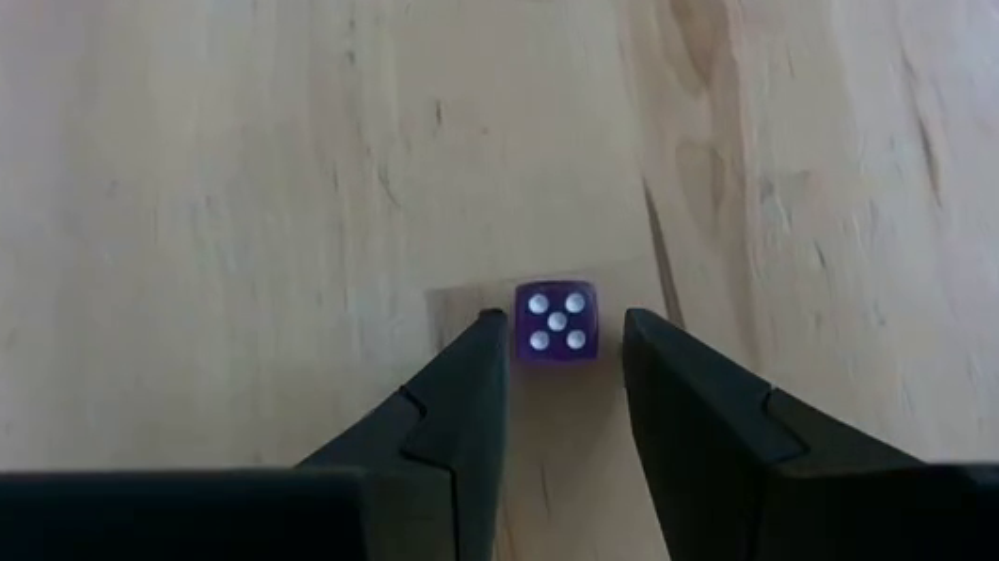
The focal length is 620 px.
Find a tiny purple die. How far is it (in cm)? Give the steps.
Pixel: (555, 302)
Opposite edges: (555, 281), (555, 362)
Span in the image = 362 - 281 = 81 px
True span ~ 1.4 cm
Depth = focal length * true span / span in the image = 620 * 1.4 / 81 = 10.7 cm
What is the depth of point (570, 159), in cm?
11.9
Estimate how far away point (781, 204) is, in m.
0.117
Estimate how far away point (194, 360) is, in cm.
11.3
